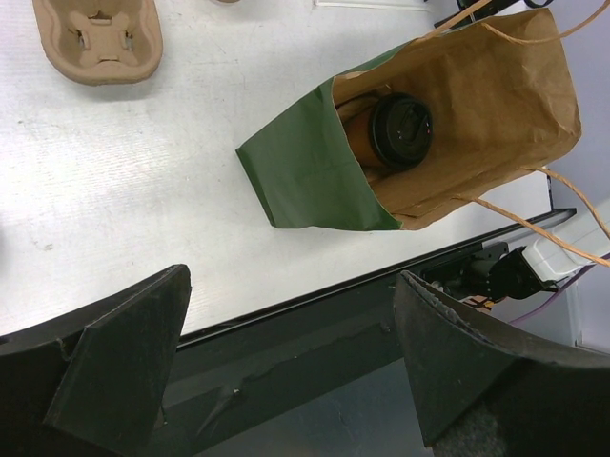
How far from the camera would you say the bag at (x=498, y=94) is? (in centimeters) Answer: 36.0 cm
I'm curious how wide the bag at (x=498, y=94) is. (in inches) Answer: 4.6 in
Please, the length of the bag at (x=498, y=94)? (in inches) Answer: 12.8 in
